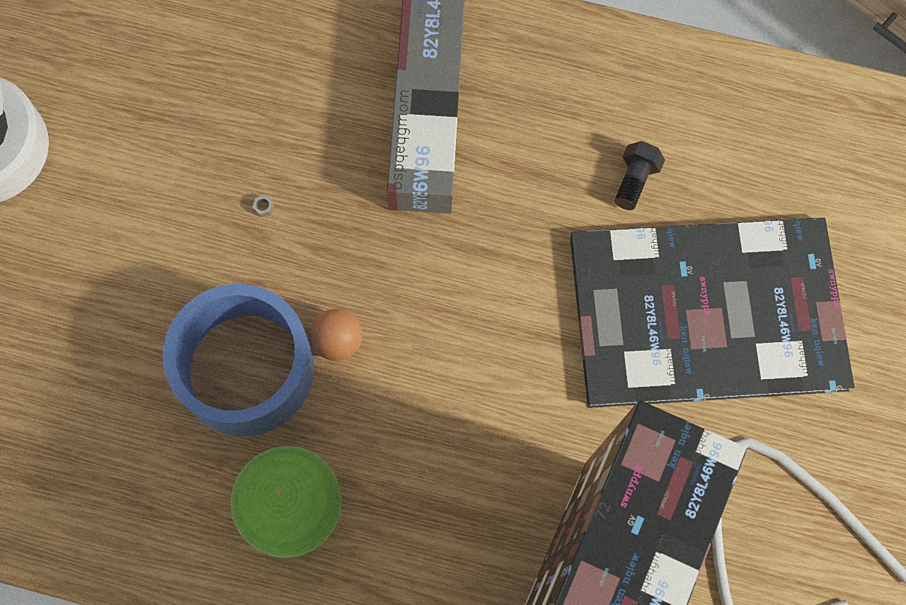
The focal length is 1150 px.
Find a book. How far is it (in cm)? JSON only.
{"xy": [709, 312], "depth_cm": 78.5}
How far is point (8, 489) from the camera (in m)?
0.751
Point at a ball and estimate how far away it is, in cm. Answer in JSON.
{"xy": [335, 334], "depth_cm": 75.1}
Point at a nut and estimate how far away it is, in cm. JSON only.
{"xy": [260, 200], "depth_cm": 80.9}
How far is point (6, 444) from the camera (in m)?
0.760
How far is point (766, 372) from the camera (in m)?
0.773
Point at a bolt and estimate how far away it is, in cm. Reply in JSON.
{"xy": [638, 172], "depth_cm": 80.4}
